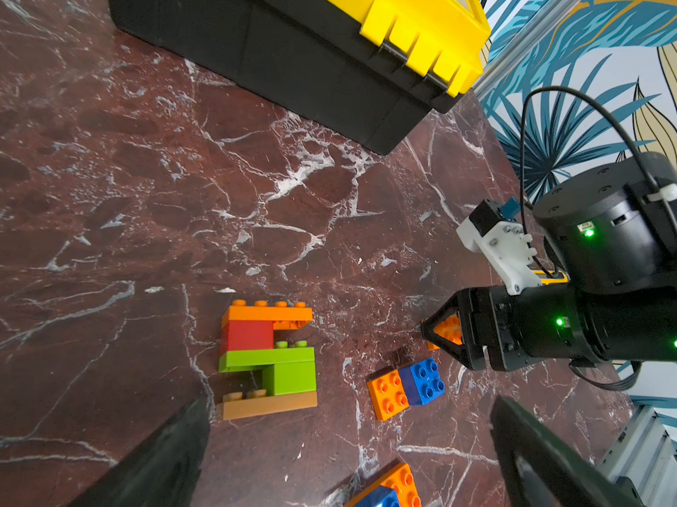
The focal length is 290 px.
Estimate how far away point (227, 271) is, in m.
0.248
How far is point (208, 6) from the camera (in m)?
0.265
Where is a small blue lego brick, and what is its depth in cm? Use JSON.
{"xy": [424, 386], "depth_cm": 26.7}
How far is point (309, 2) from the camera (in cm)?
24.9
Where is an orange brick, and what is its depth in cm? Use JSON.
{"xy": [386, 390], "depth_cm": 26.5}
